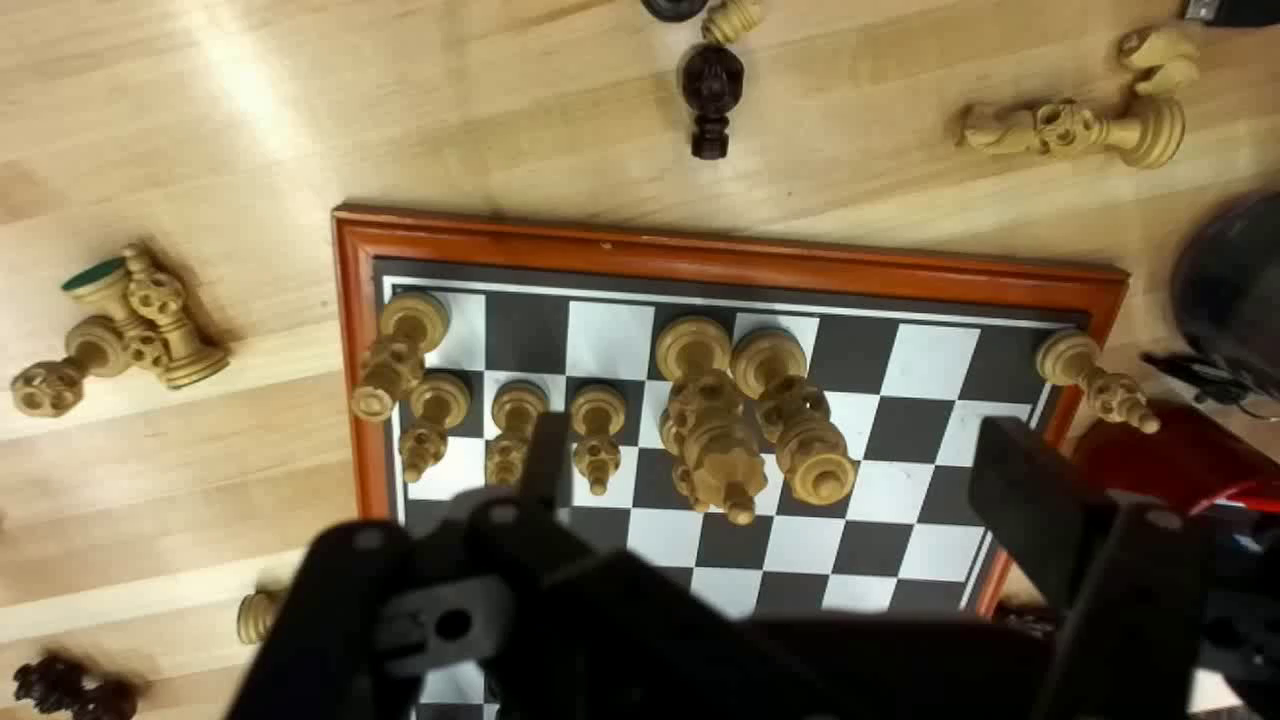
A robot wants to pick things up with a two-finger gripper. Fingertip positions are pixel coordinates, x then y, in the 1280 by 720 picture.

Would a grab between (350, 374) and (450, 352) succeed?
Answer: Yes

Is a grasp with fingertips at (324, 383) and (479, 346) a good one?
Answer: Yes

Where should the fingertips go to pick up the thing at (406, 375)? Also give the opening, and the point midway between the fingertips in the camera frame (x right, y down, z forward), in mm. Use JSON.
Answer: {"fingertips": [[348, 330], [448, 383]], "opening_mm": 45, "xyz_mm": [-101, -2, 306]}

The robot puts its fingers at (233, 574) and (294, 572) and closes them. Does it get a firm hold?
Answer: No

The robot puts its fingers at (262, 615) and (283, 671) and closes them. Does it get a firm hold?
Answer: No

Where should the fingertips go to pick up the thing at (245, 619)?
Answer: [[232, 607], [291, 605]]

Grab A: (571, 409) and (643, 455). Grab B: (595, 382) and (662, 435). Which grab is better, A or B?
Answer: A

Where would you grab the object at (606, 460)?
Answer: [[573, 419], [631, 458]]

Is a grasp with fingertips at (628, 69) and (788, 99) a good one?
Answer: Yes

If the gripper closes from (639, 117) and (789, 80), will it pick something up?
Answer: Yes

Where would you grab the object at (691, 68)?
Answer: [[659, 103], [761, 101]]

